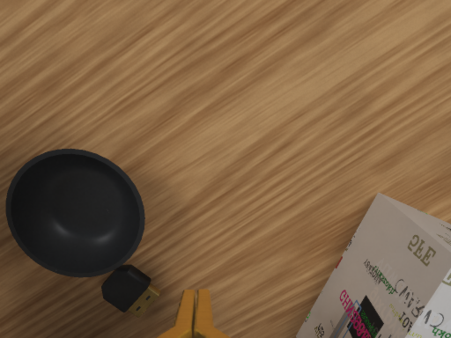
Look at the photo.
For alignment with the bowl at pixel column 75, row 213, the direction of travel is left.
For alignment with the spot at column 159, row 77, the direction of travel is left.
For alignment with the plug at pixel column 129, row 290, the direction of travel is left.
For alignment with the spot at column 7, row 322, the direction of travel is left.
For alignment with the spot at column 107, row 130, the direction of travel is left.
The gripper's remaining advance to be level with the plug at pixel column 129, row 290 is 8.5 centimeters.
